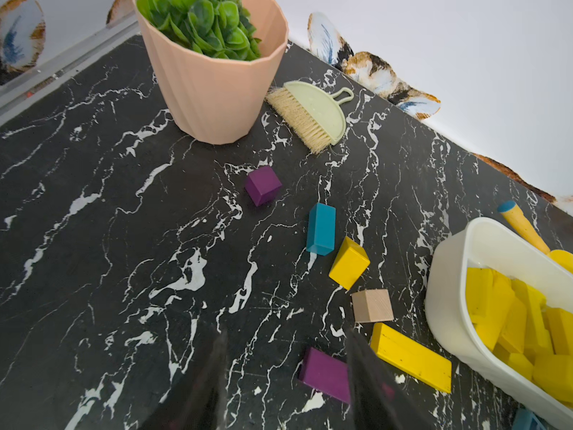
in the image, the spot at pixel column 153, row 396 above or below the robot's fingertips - below
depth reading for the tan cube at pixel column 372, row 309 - 24.6 centimeters
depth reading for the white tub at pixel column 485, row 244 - 32.1 centimeters
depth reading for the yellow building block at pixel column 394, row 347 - 25.2 centimeters
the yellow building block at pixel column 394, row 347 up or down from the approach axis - down
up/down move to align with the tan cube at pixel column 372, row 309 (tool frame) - 10.8 centimeters down
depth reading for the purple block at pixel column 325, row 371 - 22.3 centimeters
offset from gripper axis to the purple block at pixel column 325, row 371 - 3.5 centimeters to the right, 13.8 centimeters down
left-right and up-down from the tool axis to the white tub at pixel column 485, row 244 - 26.4 centimeters to the right, 9.6 centimeters down
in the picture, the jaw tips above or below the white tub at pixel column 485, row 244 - below
